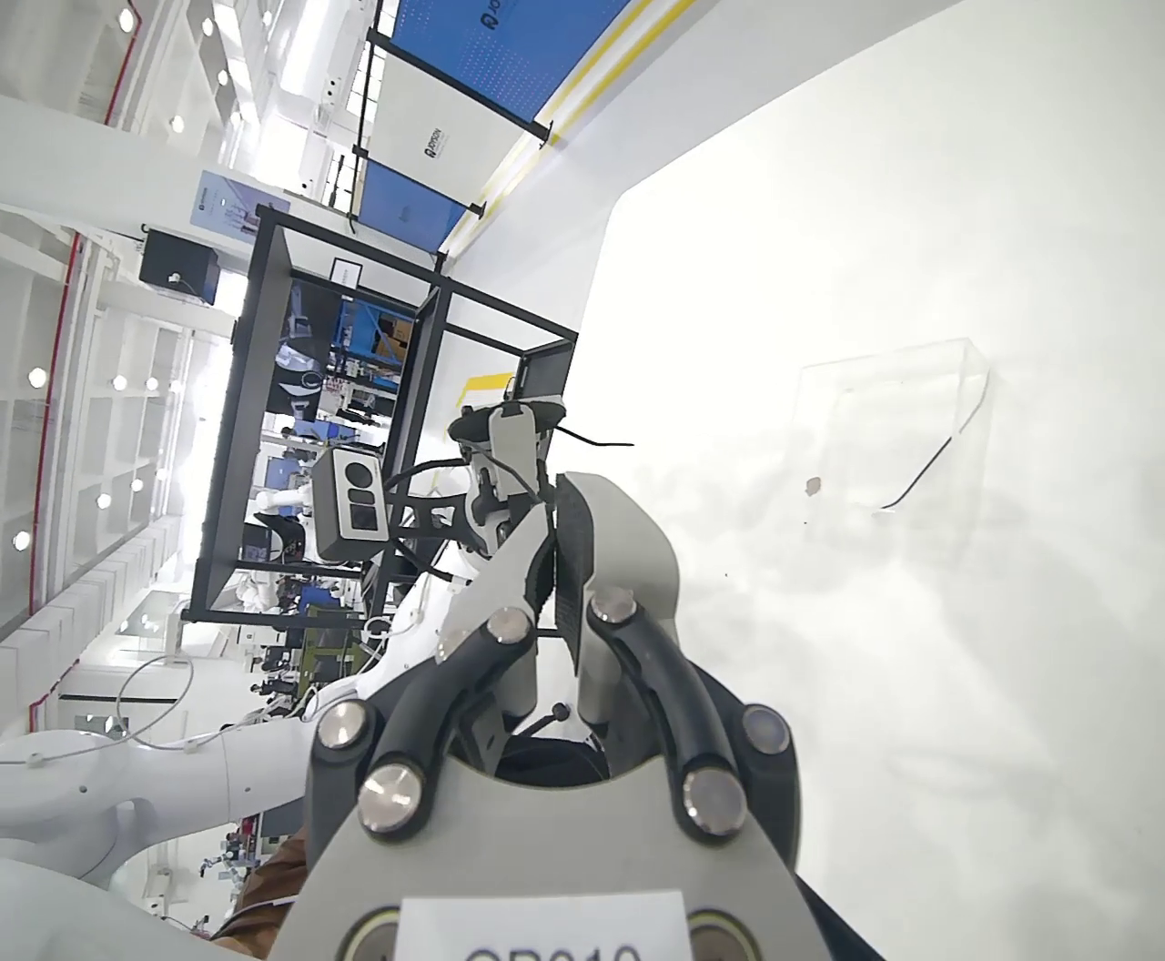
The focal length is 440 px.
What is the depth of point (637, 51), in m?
1.986
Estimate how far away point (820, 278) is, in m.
0.334
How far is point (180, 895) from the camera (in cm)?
279.0
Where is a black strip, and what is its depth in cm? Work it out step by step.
Position in the image: (382, 41)
Edges: (368, 34), (548, 137)
Span in pixels = sqrt((548 - 368)^2 + (137 - 34)^2) = 207 px
True span: about 109.8 cm
Depth = focal length * true span / span in pixels = 440 * 109.8 / 207 = 233.4 cm
